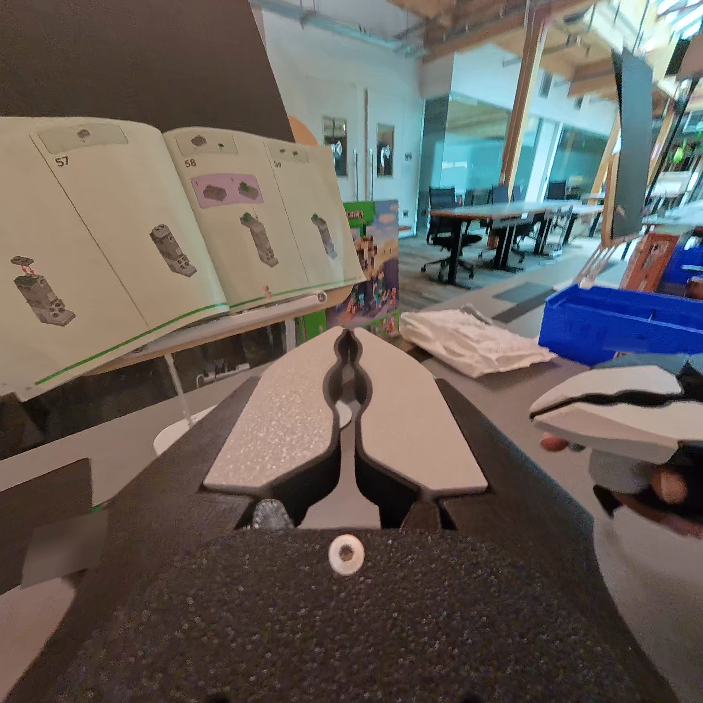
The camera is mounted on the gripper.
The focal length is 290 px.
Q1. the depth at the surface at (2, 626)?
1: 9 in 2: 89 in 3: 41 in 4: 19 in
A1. 1

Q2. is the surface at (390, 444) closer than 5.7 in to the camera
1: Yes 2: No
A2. 1

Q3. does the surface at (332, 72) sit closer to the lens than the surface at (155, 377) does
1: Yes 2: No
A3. 2

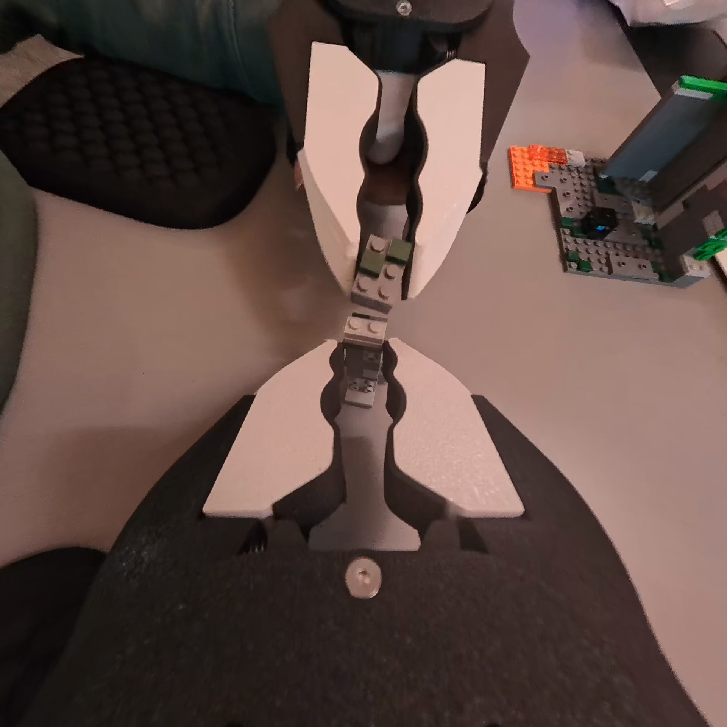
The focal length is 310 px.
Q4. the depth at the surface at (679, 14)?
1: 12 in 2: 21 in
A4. 1

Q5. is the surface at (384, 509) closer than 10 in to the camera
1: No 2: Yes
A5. 2

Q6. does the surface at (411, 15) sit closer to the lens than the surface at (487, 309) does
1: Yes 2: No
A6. 1

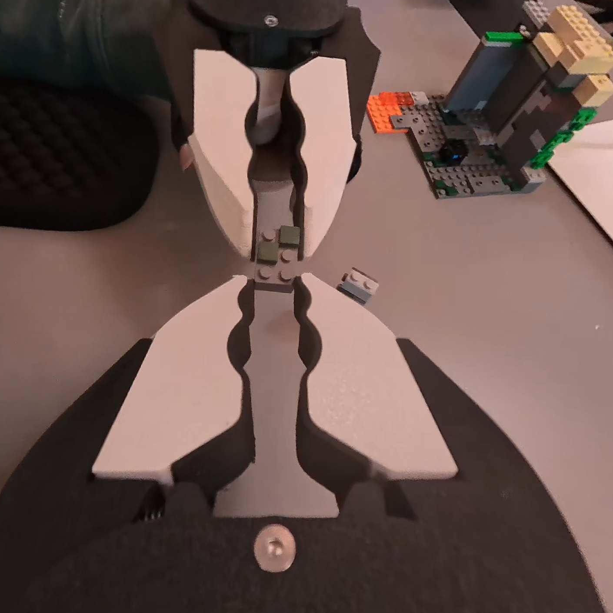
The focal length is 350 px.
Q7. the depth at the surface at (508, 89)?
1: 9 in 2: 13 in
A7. 2

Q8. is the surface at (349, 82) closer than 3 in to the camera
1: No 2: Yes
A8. 1

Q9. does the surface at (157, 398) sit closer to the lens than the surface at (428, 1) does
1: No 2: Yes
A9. 2

